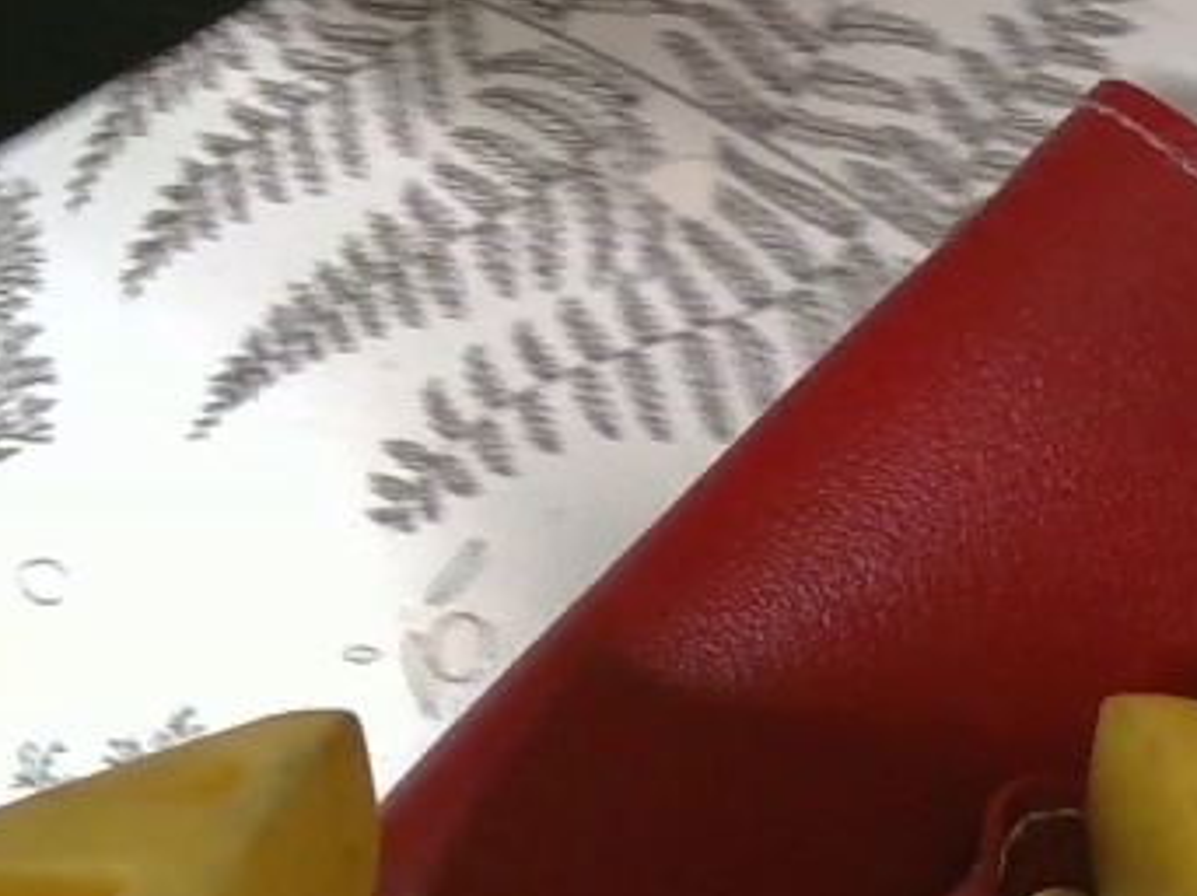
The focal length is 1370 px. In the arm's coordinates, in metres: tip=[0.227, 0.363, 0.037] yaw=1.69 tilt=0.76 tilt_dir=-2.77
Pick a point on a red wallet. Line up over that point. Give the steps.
Red wallet: pixel (1139, 442)
Spot straight below the gripper: (761, 759)
Error right in the image ~ 0.030 m
Error up in the image ~ 0.022 m
Image right, in the arm's axes = (cos(yaw), sin(yaw)) = (cos(1.69), sin(1.69)) = (-0.119, 0.993)
Image up, in the arm's axes = (-sin(yaw), cos(yaw)) = (-0.993, -0.119)
Move = error right * image right + error up * image up = 0.030 * (-0.119, 0.993) + 0.022 * (-0.993, -0.119) = (-0.025, 0.027) m
Goal = tip + move = (0.227, 0.363) + (-0.025, 0.027) = (0.202, 0.390) m
Distance to move = sqrt((-0.025)**2 + 0.027**2) = 0.037 m
Already lined up (within 0.02 m)? 0.037 >= 0.02, so no
